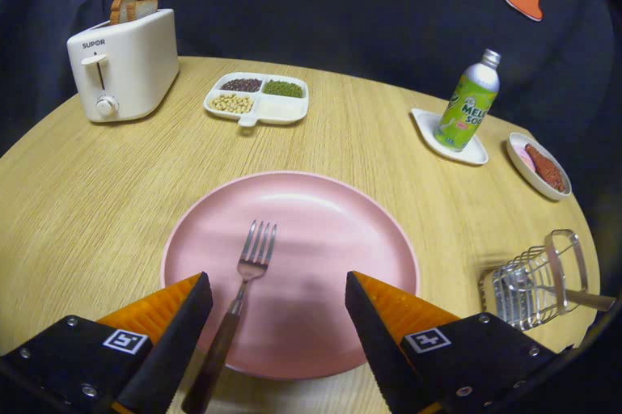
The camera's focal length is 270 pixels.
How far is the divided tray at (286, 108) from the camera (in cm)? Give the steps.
Actual span ~ 15.8 cm
Edge pixels: (204, 99), (308, 99)
Apparent span = 308 - 204 = 104 px
Depth = focal length * actual span / apparent span = 270 * 15.8 / 104 = 41.0 cm
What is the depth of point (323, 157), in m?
0.320
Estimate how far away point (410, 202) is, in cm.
27.7
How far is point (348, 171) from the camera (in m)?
0.306
